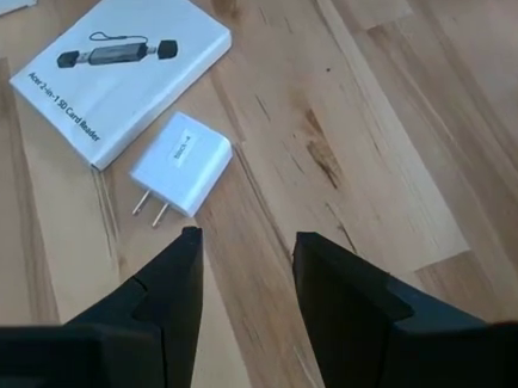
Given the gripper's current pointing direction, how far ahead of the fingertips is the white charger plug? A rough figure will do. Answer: roughly 10 centimeters
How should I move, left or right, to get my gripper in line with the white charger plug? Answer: left
